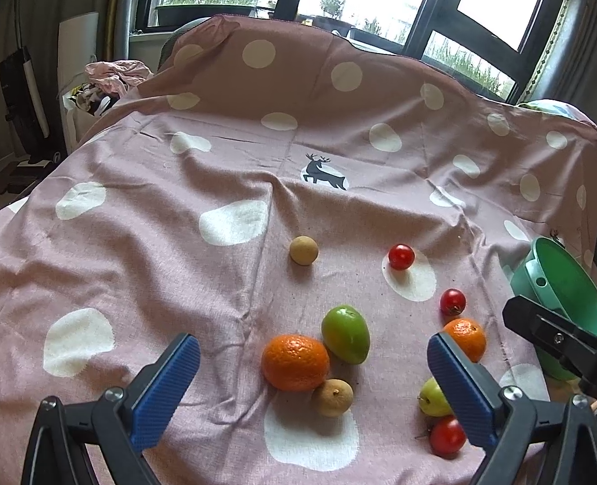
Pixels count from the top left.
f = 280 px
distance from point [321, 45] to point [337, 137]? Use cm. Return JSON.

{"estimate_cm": 22.8}

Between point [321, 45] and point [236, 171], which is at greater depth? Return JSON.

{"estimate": "point [321, 45]"}

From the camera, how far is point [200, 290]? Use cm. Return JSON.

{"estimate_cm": 19.4}

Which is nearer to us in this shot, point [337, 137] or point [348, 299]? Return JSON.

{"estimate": "point [348, 299]"}

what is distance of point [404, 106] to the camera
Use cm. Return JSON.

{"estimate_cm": 50.0}

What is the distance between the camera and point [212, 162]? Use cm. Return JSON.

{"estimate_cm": 31.5}

